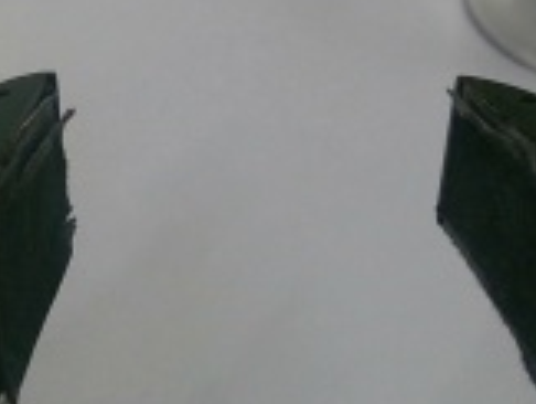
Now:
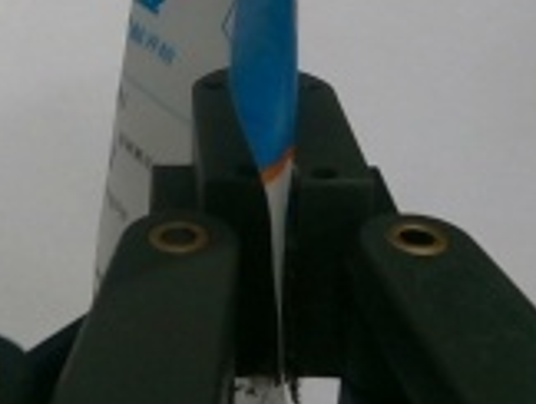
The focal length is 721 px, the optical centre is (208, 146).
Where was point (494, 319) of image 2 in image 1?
on the gripper
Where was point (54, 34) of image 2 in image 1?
out of view
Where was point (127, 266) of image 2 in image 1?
on the gripper
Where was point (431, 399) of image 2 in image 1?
on the gripper
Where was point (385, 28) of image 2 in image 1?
out of view
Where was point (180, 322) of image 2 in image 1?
on the gripper
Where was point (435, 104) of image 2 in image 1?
out of view
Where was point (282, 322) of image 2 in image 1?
on the gripper
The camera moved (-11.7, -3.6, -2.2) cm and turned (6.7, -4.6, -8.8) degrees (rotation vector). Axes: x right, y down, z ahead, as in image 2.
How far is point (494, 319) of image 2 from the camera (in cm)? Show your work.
Match in image 1: it moves with the camera, so can't triangulate
Estimated depth ≈ 6.5 cm
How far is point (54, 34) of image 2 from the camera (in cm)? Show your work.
Match in image 1: out of view, so can't triangulate
Estimated depth ≈ 32.1 cm
